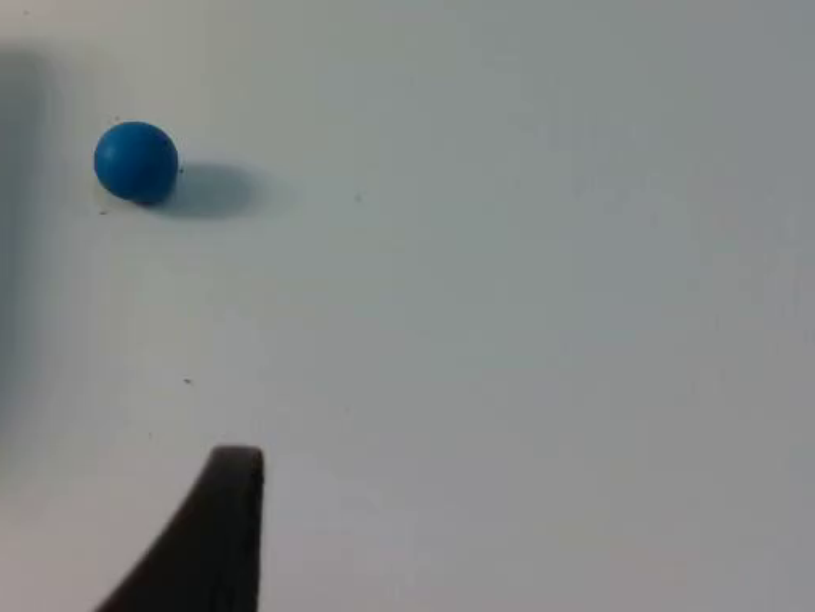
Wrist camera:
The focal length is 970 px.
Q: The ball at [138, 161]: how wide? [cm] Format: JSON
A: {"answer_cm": 4.1}
